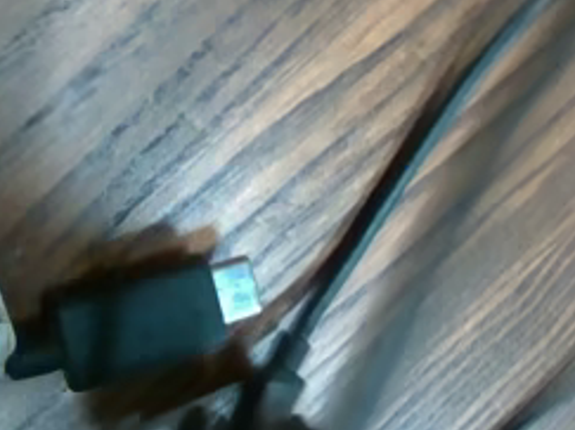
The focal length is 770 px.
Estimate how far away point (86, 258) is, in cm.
9.9
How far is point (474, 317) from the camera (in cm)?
14.9
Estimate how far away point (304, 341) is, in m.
0.12
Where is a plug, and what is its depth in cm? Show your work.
Pixel: (128, 324)
Endpoints: (9, 357), (257, 287)
Size in the image = √((257 - 9)² + (357 - 287)²) = 258 px
Real size ≈ 3.5 cm
Depth = focal length · real size / size in the image = 770 · 3.5 / 258 = 10.4 cm
